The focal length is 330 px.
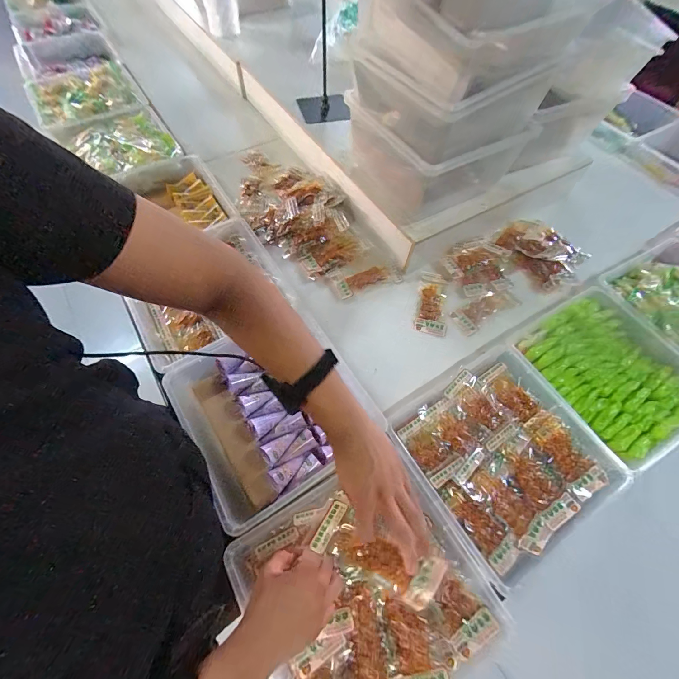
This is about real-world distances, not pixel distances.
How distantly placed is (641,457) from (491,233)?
0.564m

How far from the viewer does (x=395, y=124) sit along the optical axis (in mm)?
620

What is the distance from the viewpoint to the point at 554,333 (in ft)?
2.305

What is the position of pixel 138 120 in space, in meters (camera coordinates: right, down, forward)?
(-0.598, -0.652, 0.989)

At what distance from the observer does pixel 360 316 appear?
72.1 centimetres

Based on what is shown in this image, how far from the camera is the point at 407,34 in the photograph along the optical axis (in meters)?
0.514

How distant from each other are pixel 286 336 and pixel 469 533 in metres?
0.414

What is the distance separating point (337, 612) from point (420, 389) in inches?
14.20

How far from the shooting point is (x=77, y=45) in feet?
4.062

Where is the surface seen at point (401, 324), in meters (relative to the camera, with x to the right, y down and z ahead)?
(0.132, -0.032, 0.713)

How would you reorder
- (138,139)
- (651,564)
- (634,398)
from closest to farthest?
(634,398) → (138,139) → (651,564)

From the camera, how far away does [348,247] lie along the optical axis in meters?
0.787

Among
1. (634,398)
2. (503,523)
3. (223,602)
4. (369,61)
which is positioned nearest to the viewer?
(223,602)

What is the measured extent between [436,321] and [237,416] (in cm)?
44.9

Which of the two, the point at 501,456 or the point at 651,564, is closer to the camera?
the point at 501,456

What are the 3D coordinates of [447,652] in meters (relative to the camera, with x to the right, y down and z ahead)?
(0.140, 0.404, 0.430)

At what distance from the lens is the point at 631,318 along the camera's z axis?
71.9 centimetres

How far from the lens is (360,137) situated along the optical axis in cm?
79.2

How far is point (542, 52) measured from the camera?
0.505 meters

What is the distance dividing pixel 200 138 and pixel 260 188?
2.604 ft

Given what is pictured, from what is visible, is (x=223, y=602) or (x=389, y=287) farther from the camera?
(x=389, y=287)

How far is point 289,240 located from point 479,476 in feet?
2.088

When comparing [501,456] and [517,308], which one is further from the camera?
[517,308]
